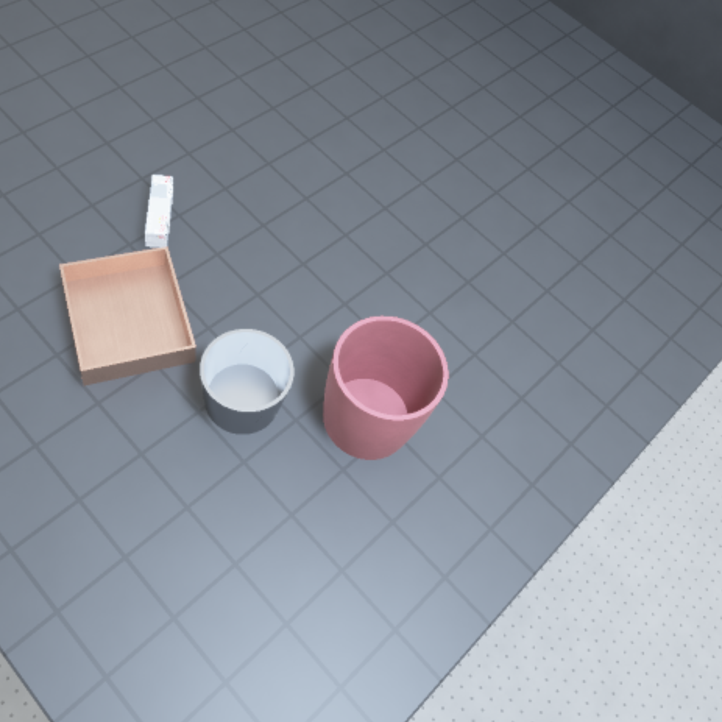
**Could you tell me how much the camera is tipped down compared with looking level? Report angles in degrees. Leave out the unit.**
59

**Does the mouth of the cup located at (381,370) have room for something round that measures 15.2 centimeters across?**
No.

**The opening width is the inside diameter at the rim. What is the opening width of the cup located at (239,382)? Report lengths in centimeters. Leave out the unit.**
6.6

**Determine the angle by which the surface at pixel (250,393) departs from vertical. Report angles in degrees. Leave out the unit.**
90

